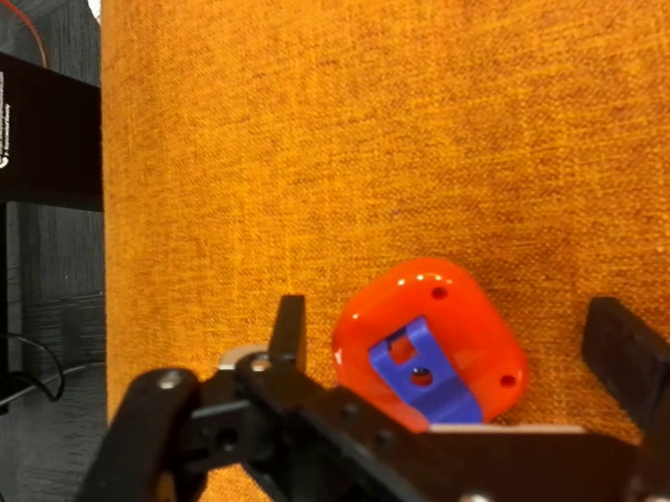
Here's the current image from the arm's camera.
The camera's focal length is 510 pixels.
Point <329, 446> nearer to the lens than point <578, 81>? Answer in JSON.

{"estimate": true}

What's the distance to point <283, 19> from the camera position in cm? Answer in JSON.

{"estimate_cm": 21.4}

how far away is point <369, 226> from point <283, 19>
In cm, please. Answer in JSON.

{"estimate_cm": 9.6}

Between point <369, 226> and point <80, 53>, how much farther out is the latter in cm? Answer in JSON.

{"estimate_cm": 78.6}

